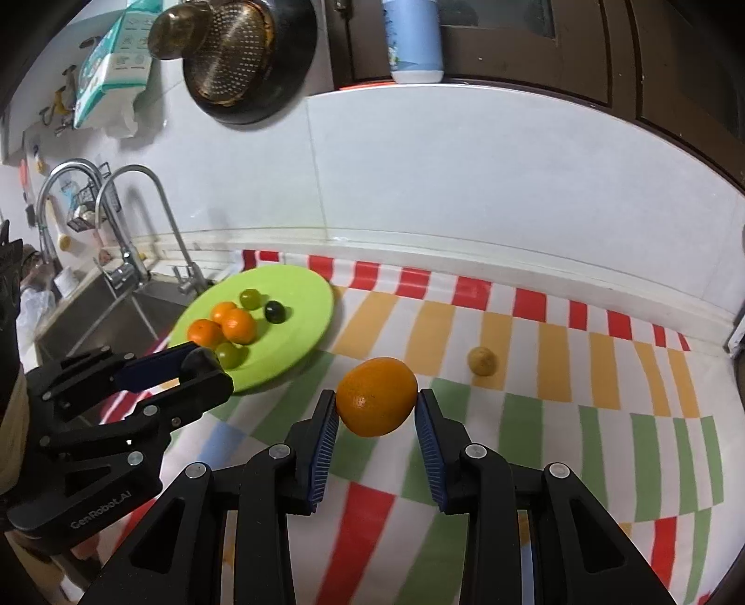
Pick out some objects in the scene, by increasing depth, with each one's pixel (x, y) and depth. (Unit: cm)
small brown round fruit: [482, 361], 23.9 cm
green grape: [230, 356], 26.5 cm
dark purple grape: [274, 312], 31.2 cm
green grape: [250, 299], 33.5 cm
green plate: [307, 298], 34.0 cm
metal faucet: [195, 281], 40.0 cm

